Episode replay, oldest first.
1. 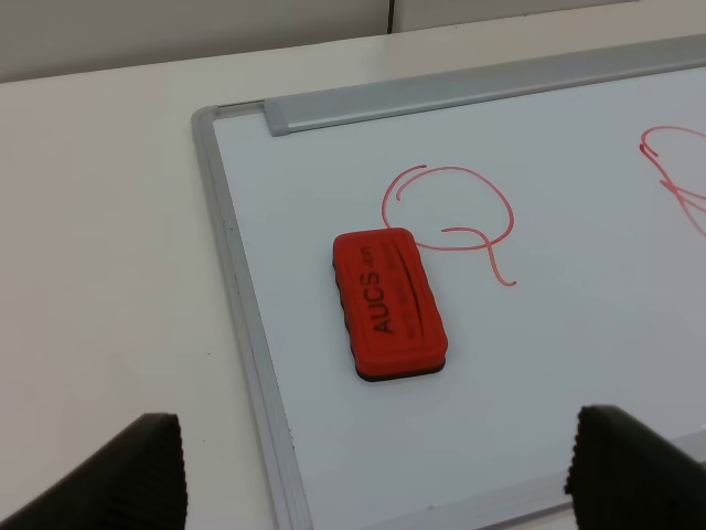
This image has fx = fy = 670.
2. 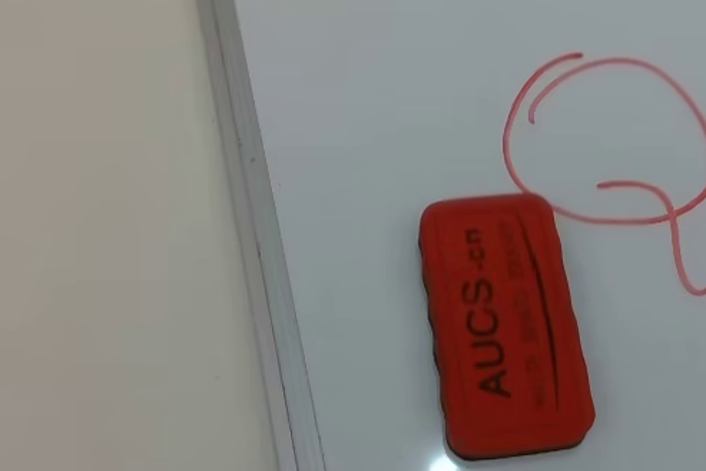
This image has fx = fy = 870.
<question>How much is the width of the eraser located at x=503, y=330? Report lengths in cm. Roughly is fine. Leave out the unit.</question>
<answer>6</answer>
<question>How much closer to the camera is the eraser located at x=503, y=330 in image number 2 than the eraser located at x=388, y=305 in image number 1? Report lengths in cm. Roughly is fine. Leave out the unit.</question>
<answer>8</answer>
